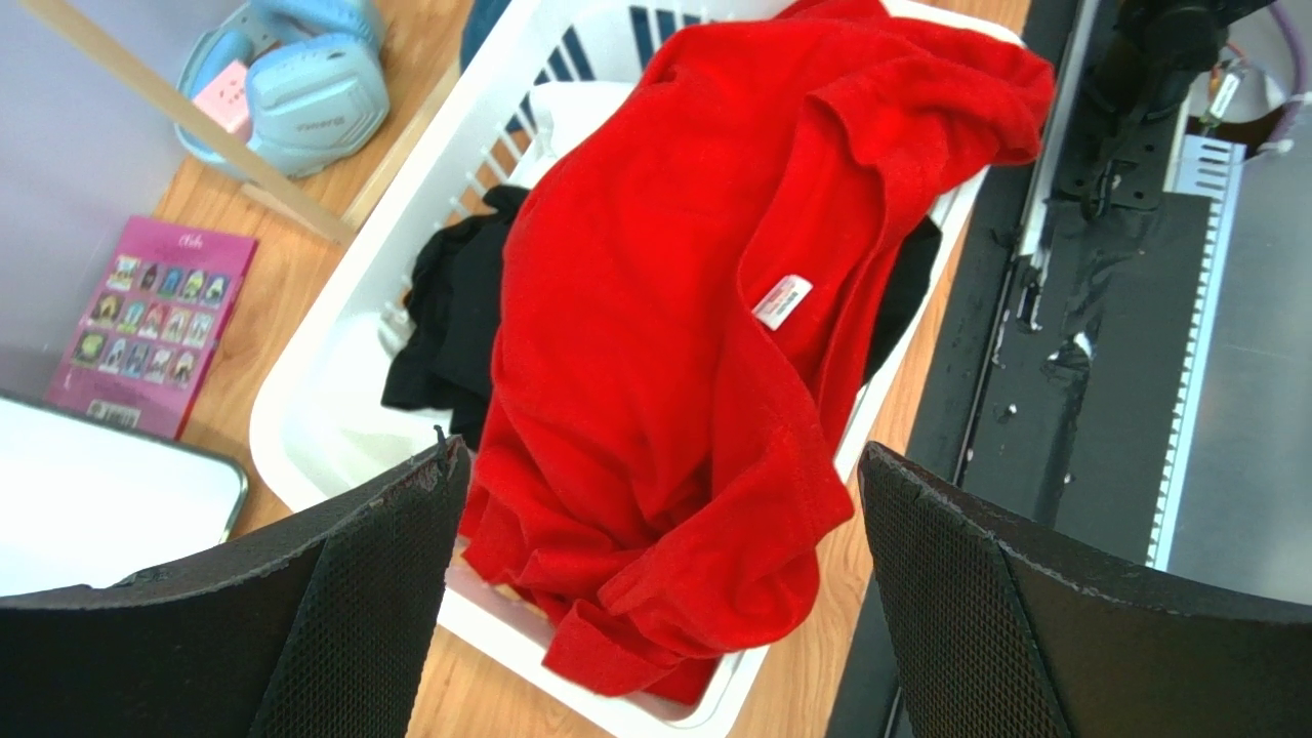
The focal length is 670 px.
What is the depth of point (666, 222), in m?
0.316
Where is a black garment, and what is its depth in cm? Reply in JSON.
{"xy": [447, 316], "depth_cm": 41.7}
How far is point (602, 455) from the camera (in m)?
0.302
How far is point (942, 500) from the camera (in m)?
0.106
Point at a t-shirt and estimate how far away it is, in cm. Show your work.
Pixel: (663, 324)
Opposite edges: (515, 221), (857, 390)
Span in the image = √((857 − 515)² + (390 − 221)²) = 381 px
Physical span ≈ 17.4 cm
Distance from the camera = focal length × physical span / span in the image = 670 × 17.4 / 381 = 30.6 cm
